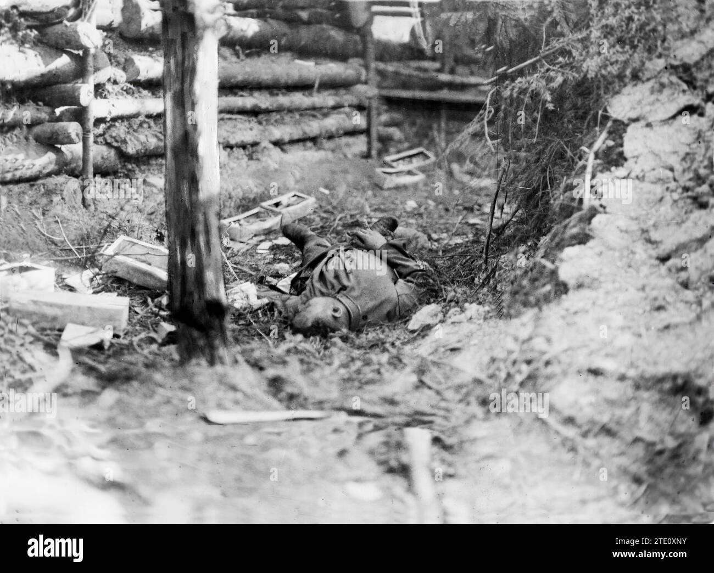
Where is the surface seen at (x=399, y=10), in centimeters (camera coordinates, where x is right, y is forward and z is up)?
(27, 503, 178)

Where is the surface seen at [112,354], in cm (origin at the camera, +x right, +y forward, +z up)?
(-130, 417, -36)

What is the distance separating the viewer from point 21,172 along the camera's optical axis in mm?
4500

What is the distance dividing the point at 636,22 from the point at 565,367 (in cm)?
194

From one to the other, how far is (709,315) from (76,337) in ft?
11.3

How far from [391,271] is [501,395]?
1046mm

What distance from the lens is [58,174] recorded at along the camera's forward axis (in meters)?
4.69

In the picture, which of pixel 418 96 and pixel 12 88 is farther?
pixel 418 96

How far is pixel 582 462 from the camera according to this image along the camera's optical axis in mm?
4160

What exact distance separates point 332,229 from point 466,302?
1049 millimetres

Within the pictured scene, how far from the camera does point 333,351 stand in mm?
4438

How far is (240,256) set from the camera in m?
4.84

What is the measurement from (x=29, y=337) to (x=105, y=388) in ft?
1.59

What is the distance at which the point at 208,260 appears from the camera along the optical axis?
4262 mm

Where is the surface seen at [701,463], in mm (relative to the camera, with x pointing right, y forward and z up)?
(1881, 4262, -967)

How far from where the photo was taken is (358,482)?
161 inches

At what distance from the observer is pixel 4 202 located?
4.36 metres

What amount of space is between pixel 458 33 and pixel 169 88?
206cm

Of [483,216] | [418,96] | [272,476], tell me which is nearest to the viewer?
[272,476]

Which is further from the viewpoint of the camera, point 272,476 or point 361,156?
point 361,156

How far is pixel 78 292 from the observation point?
14.1 ft

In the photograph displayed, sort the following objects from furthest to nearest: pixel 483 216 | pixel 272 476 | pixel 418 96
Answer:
pixel 418 96 → pixel 483 216 → pixel 272 476
